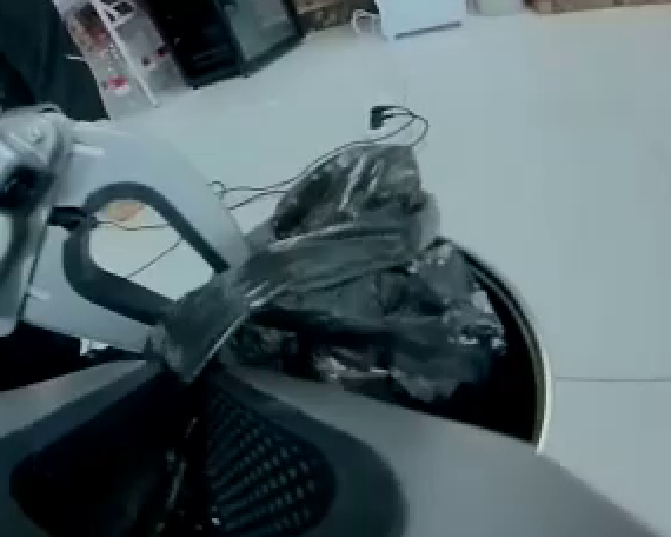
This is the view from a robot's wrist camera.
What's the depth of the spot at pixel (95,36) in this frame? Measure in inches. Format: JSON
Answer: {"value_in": 50.5}
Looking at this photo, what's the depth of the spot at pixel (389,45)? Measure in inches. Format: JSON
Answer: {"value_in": 48.3}
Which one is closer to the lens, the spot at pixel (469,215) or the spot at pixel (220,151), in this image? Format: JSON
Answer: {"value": "spot at pixel (469,215)"}
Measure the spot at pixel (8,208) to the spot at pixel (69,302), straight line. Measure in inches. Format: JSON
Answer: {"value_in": 2.1}
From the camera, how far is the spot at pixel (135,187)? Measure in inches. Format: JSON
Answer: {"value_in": 5.1}
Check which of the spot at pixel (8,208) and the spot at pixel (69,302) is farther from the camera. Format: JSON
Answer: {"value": "spot at pixel (69,302)"}
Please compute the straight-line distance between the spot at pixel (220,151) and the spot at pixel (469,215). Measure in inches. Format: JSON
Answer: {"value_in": 30.0}
